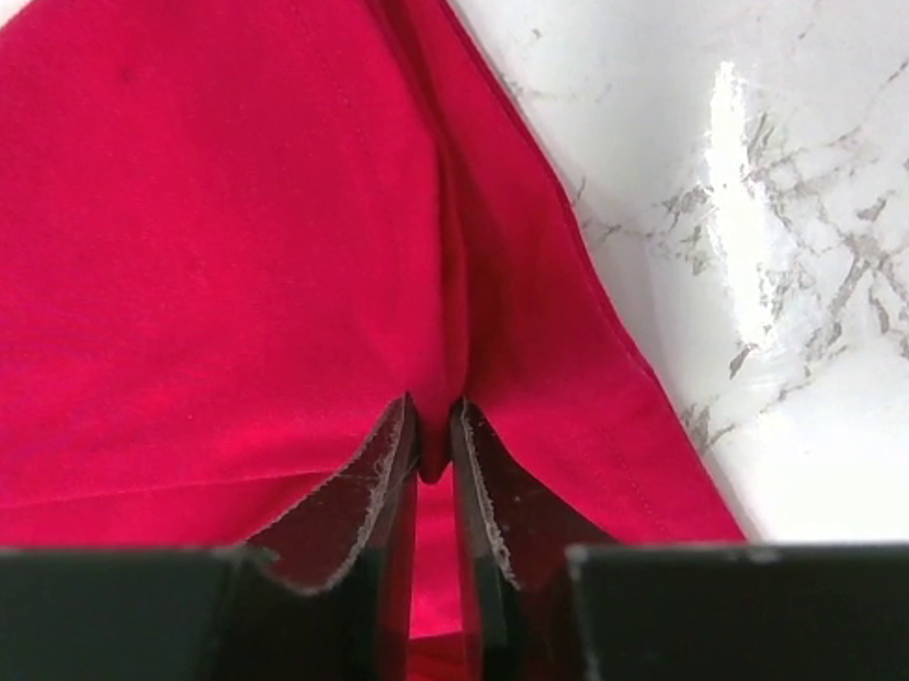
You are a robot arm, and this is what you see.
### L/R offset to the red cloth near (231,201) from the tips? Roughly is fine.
The arm's lateral step to align the jaws with the red cloth near (231,201) is 4 cm left.

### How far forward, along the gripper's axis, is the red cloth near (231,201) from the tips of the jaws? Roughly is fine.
Counting only the direction the gripper points, the red cloth near (231,201) is ahead of the jaw tips by 4 cm.

